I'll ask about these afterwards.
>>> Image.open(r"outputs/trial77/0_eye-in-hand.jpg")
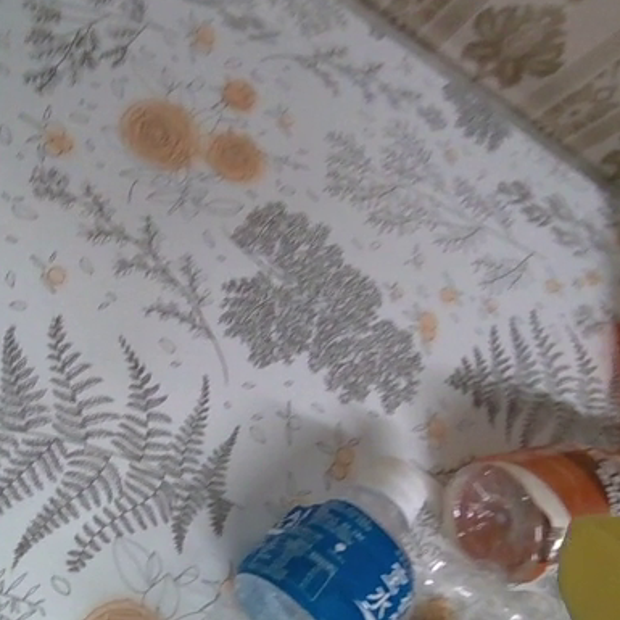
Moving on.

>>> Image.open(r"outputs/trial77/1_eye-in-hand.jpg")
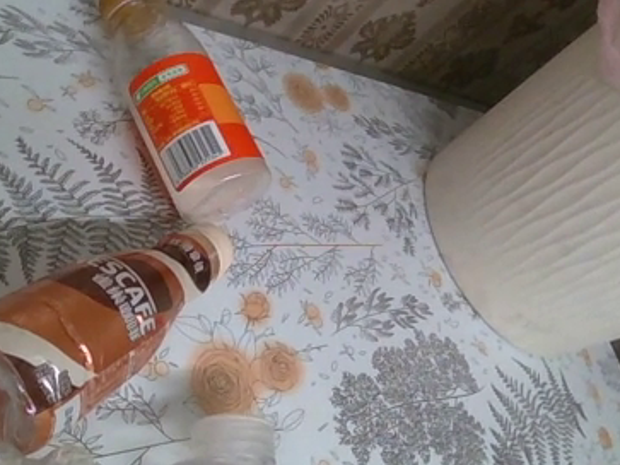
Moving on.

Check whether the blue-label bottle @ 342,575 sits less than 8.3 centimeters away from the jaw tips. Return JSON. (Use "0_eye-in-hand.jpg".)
{"result": false}

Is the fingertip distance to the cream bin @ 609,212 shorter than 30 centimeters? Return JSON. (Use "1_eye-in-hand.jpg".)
{"result": false}

